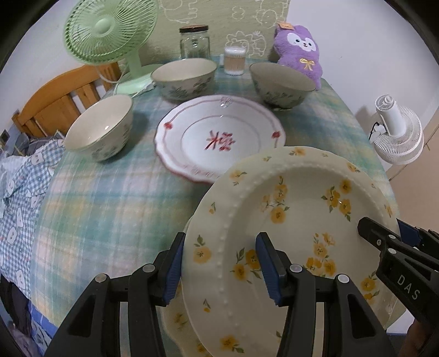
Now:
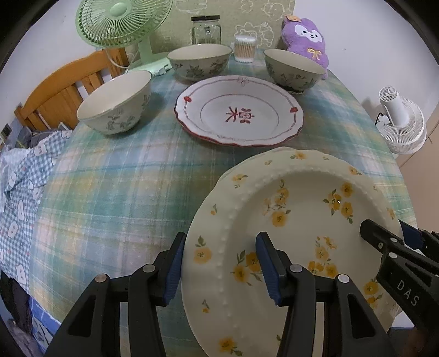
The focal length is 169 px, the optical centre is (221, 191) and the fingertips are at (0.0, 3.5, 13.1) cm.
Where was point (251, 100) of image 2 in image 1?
[234, 122]
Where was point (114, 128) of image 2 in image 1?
[99, 157]
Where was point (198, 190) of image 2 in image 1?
[175, 223]
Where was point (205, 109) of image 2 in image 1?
[186, 135]
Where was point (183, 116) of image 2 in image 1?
[161, 147]
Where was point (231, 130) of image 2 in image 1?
[210, 160]
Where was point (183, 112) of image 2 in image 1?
[162, 142]
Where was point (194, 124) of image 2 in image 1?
[172, 156]
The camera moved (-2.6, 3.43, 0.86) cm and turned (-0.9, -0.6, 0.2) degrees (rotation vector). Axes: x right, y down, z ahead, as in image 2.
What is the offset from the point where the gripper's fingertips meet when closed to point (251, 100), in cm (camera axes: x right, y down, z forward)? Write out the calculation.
Match in image 1: (234, 122)
Lens distortion: too large to triangulate
Depth ≈ 24.2 cm
Right of the camera ≈ 5.0 cm
Down from the camera ≈ -14.7 cm
Offset = (right, down, depth) - fingertips = (5.0, -14.7, 24.2) - (0.0, 3.5, 13.1) = (5.0, -18.2, 11.1) cm
Would the fingertips close on that exact spot? no
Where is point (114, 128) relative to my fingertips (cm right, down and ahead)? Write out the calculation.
Match in image 1: (99, 157)
Lens distortion: too large to triangulate
Depth ≈ 18.0 cm
Right of the camera ≈ -14.2 cm
Down from the camera ≈ -8.4 cm
Offset = (right, down, depth) - fingertips = (-14.2, -8.4, 18.0) - (0.0, 3.5, 13.1) = (-14.2, -11.9, 4.9) cm
Would the fingertips close on that exact spot? no
